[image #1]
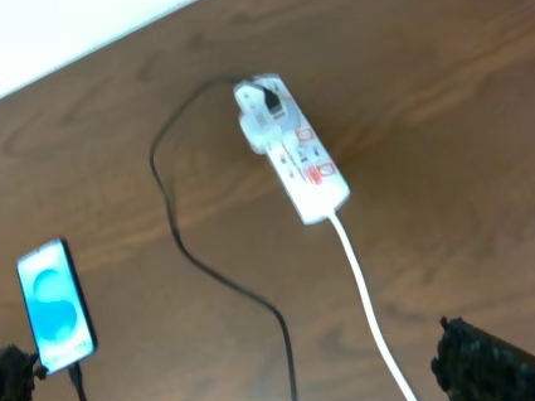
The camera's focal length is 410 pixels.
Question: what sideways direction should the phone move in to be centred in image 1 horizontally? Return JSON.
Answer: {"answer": "right"}

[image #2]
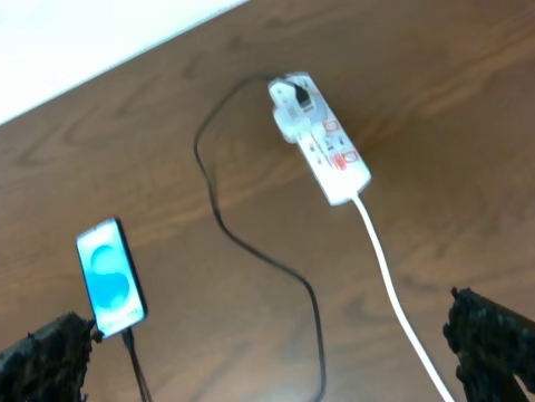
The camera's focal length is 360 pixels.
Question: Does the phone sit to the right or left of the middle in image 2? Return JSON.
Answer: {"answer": "left"}

